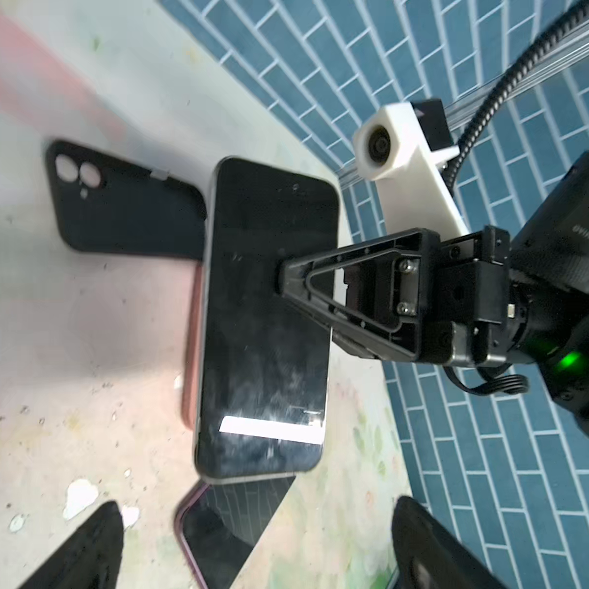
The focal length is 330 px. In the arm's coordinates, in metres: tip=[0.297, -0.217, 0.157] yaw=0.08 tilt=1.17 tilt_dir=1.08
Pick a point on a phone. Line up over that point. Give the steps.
Phone: at (276, 209)
Going straight down, the gripper lands at: (31, 502)
Error right in the picture ≈ 0.021 m
Error up in the picture ≈ 0.119 m
Picture right, in the arm's axes = (cos(yaw), sin(yaw)) = (cos(0.08), sin(0.08)) = (0.997, 0.080)
Picture up, in the arm's axes = (-sin(yaw), cos(yaw)) = (-0.080, 0.997)
Move = error right * picture right + error up * picture up = 0.021 * (0.997, 0.080) + 0.119 * (-0.080, 0.997) = (0.011, 0.120) m
Goal = tip + move = (0.297, -0.217) + (0.011, 0.120) = (0.308, -0.097) m
Distance to move = sqrt(0.011^2 + 0.120^2) = 0.121 m
Lined up to begin with (within 0.02 m)? 0.121 >= 0.02, so no
